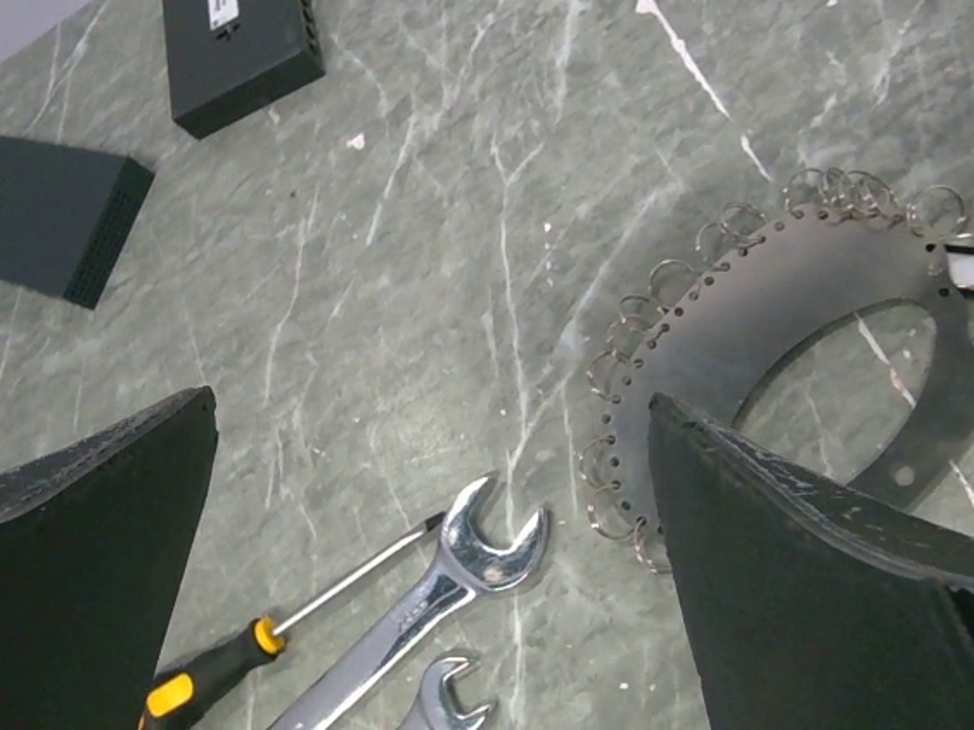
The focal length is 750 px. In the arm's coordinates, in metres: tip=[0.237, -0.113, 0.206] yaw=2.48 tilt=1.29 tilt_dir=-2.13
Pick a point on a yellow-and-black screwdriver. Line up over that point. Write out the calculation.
Yellow-and-black screwdriver: at (189, 687)
Where the gripper would land: (602, 522)
Gap right in the image ≈ -0.193 m
Gap up in the image ≈ -0.070 m
Image right, in the arm's axes = (cos(yaw), sin(yaw)) = (cos(2.48), sin(2.48)) = (-0.789, 0.614)
Image up, in the arm's axes = (-sin(yaw), cos(yaw)) = (-0.614, -0.789)
Move = gap right × image right + gap up × image up = -0.193 × (-0.789, 0.614) + (-0.070) × (-0.614, -0.789) = (0.195, -0.063) m
New position = tip + move = (0.237, -0.113) + (0.195, -0.063) = (0.432, -0.176) m
Length of the move = √(0.195² + (-0.063)²) = 0.205 m
Lined up to begin with (within 0.02 m)? 0.205 ≥ 0.02, so no
